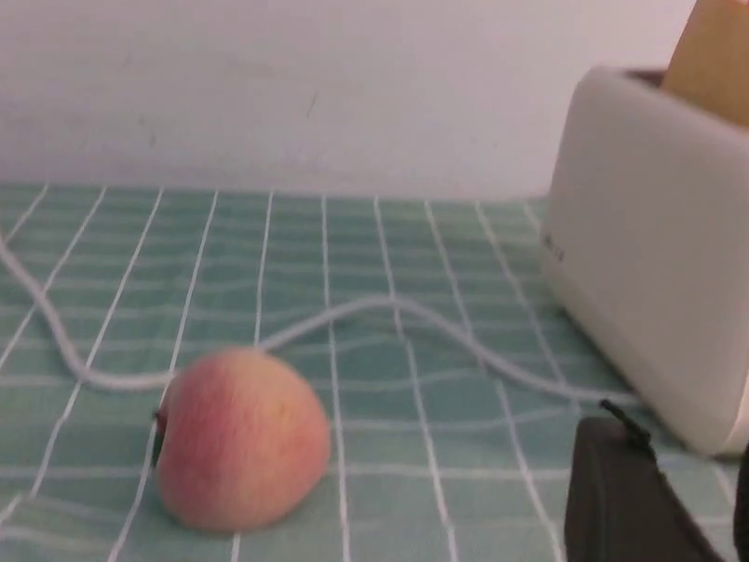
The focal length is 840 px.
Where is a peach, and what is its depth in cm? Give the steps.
Position in the image: (243, 440)
Opposite edges: (240, 531), (246, 347)
Apparent size = sqrt((246 - 240)**2 + (531 - 347)**2) = 184 px
Physical size ~ 7.7 cm
Depth = focal length * physical size / apparent size = 840 * 7.7 / 184 = 35.2 cm
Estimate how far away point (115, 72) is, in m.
0.720
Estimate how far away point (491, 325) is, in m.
0.548
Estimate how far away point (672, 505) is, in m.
0.092
